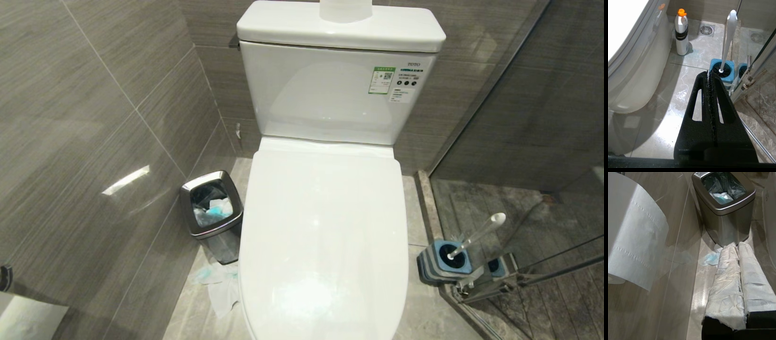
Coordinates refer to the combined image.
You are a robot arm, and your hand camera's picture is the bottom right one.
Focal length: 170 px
distance camera to pixel [765, 218]: 76.2 cm
pixel [686, 190] z-depth: 59.8 cm
depth to pixel [679, 275]: 58.7 cm
pixel [673, 301] observed depth: 53.6 cm
